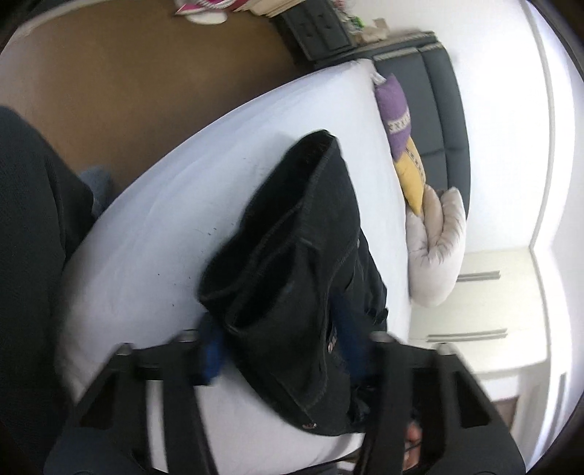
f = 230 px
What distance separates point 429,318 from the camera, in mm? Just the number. 2355
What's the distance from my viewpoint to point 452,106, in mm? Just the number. 1235
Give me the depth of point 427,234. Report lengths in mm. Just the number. 1341
